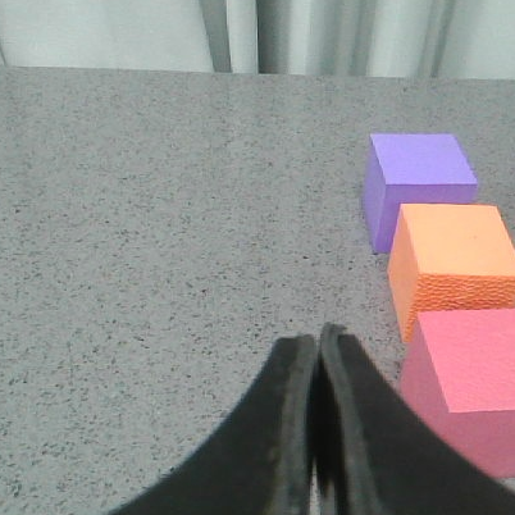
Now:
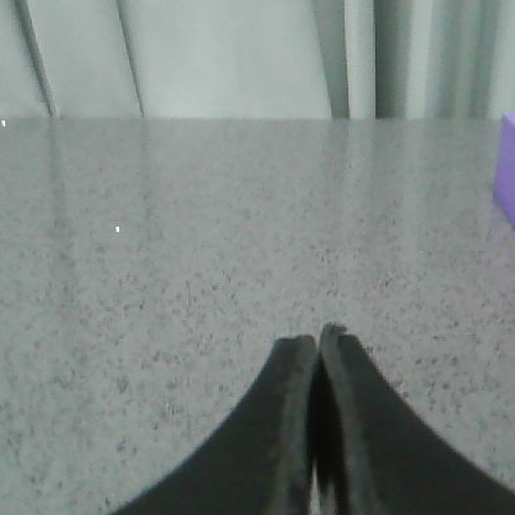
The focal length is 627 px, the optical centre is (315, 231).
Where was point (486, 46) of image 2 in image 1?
[369, 0]
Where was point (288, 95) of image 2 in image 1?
[166, 47]
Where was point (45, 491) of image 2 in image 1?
out of view
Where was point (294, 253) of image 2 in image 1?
[171, 291]
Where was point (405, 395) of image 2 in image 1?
hidden
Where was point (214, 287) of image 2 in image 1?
[94, 344]
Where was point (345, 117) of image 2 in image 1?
[226, 70]
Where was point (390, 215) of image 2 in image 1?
[264, 234]
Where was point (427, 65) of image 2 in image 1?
[309, 22]
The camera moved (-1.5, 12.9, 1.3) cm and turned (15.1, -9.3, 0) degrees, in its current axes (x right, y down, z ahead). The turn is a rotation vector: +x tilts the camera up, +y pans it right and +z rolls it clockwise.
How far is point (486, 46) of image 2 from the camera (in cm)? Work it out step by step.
Match in image 1: (369, 0)
Lens distortion: small
Corrected for the turn = (369, 0) rotated by (-15.1, 9.3, 0) degrees = (468, 171)
Parallax in y = 171 - 46 = 125 px
Pixels from centre = 171 - 231 = -60 px
Depth = (focal length × move down - pixels from centre × move ahead) / parallax = (627 × 12.9 - (-60) × 1.3) / 125 = (8088.3 - (-78)) / 125 = 8166.3 / 125 = 65.3 cm
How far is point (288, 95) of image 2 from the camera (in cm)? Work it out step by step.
Match in image 1: (166, 47)
Lens distortion: small
Corrected for the turn = (166, 47) rotated by (-15.1, 9.3, 0) degrees = (275, 220)
Parallax in y = 220 - 95 = 125 px
Pixels from centre = 220 - 231 = -11 px
Depth = (focal length × move down - pixels from centre × move ahead) / parallax = (627 × 12.9 - (-11) × 1.3) / 125 = (8088.3 - (-14.3)) / 125 = 8102.6 / 125 = 64.8 cm
